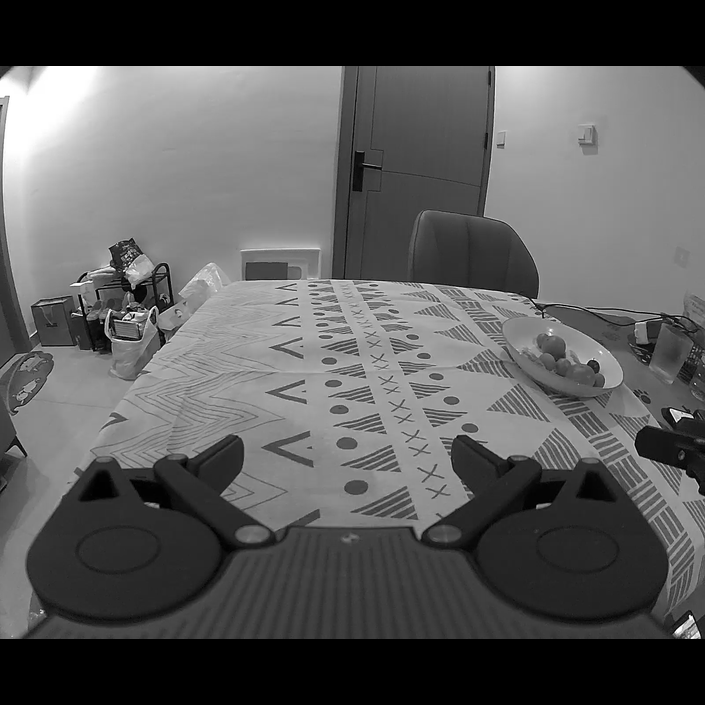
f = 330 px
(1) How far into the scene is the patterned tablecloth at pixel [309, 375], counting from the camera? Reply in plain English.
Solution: In this image, the depth of the patterned tablecloth at pixel [309, 375] is roughly 37.1 centimeters.
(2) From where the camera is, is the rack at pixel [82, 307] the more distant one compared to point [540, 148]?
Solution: yes
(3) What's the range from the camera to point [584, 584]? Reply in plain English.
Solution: From the lens, point [584, 584] is about 3.7 centimeters away.
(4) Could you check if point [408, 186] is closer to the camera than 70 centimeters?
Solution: no
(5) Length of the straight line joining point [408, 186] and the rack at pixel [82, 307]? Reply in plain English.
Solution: distance from point [408, 186] to the rack at pixel [82, 307] is roughly 210.9 centimeters
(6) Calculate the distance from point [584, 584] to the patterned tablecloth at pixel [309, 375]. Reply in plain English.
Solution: The direct distance between point [584, 584] and the patterned tablecloth at pixel [309, 375] works out to 34.6 centimeters.
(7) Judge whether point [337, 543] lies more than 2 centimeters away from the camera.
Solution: yes
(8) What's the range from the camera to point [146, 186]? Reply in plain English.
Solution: The picture puts point [146, 186] at a depth of 143.0 centimeters.
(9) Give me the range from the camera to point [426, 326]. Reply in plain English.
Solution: Point [426, 326] has a depth from the camera of 49.3 centimeters.
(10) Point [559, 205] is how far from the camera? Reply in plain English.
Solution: Relative to the camera, point [559, 205] sits at a depth of 106.6 centimeters.
